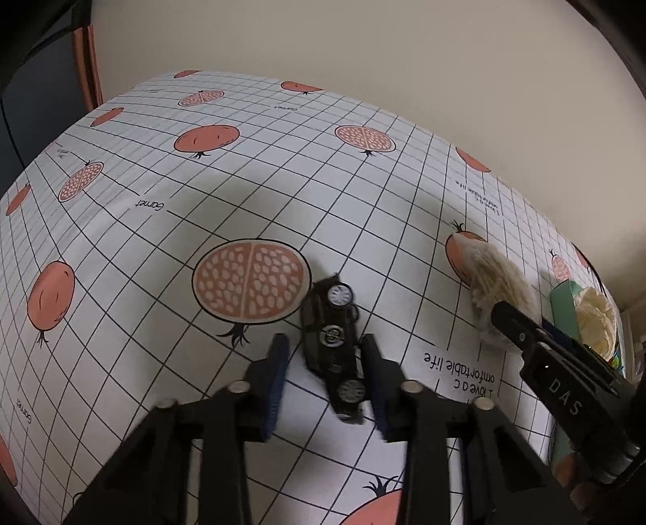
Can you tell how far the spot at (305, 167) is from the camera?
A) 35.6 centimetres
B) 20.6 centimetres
B)
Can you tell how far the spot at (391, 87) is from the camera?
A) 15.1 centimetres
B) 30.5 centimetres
B)
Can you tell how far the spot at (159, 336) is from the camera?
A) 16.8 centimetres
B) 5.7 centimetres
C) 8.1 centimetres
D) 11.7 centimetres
D)
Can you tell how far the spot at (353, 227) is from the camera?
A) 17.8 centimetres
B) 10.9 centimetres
A)
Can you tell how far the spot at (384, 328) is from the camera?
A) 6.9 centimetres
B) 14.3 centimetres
B)
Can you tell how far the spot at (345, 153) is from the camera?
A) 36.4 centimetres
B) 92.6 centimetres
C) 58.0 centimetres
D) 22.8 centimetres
D)
